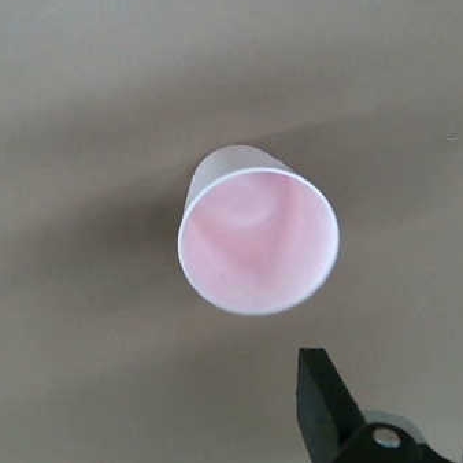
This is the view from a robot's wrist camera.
* **shift to point the fingers at the pink cup:** Right by 5.9 cm, then up by 0.5 cm.
